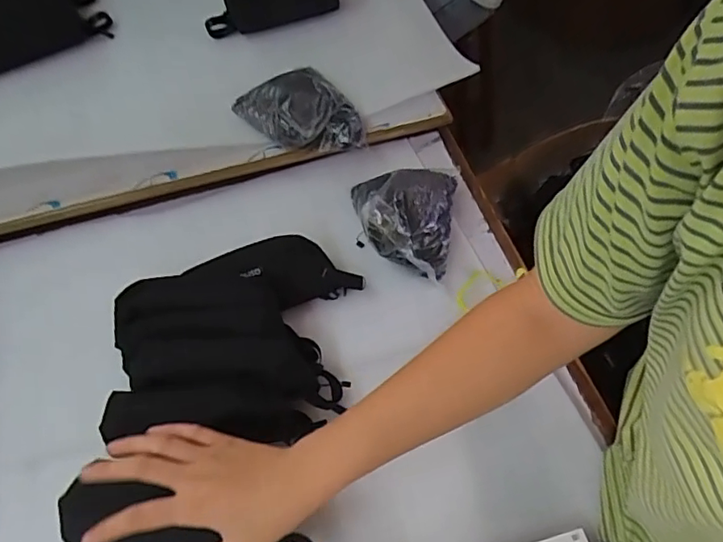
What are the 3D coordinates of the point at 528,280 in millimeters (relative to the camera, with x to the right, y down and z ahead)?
(124, 7, 413)

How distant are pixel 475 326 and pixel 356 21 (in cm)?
87.2

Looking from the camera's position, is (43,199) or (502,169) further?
(502,169)

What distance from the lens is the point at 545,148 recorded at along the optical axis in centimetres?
107.2

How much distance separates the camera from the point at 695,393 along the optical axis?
269 mm

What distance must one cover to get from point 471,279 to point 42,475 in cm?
52.4

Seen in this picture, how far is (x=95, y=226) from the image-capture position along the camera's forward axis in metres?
0.752

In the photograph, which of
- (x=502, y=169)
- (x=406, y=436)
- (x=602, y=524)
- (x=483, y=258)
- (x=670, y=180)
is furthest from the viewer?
(x=502, y=169)

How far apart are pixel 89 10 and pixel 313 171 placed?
1.800 ft

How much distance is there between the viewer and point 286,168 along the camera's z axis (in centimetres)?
78.8

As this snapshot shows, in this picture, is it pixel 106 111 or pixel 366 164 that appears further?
pixel 106 111

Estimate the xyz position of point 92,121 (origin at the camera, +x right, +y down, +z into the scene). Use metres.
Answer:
(-0.514, -0.286, 1.056)

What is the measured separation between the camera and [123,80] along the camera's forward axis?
1.031 m

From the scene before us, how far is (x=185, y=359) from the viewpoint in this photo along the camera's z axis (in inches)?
20.80

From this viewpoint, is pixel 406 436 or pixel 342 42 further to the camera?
pixel 342 42

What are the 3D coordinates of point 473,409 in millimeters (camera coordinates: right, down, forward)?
(84, 104, 414)

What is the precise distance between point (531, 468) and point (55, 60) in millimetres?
944

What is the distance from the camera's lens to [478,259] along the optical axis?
69.1 cm

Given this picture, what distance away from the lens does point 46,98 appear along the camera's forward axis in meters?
0.962

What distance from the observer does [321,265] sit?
665 millimetres

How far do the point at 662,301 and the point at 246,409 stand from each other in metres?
0.397

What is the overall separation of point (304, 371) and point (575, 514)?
297 millimetres

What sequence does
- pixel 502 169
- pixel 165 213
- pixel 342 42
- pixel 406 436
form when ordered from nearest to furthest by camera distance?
pixel 406 436 < pixel 165 213 < pixel 502 169 < pixel 342 42
